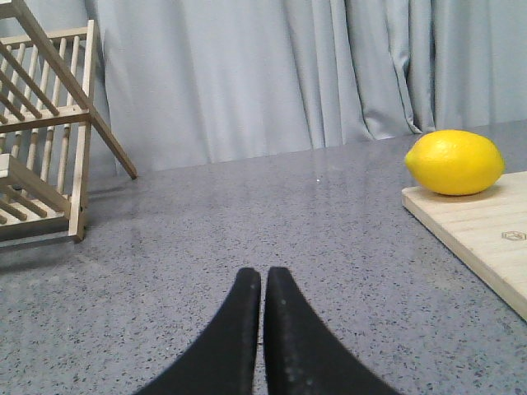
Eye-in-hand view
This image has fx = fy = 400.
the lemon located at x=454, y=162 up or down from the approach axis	down
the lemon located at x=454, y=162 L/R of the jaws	right
